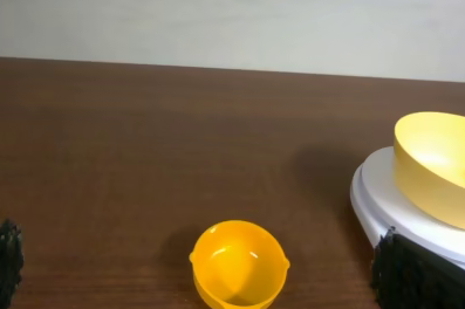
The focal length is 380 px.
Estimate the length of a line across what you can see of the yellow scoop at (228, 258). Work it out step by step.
Actual size ≈ 6.3 cm
Edges: (203, 233), (271, 301)
Apparent size = √((271 − 203)² + (301 − 233)²) = 96 px
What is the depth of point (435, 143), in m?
0.35
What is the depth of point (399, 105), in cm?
56.0
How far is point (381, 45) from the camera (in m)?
0.62
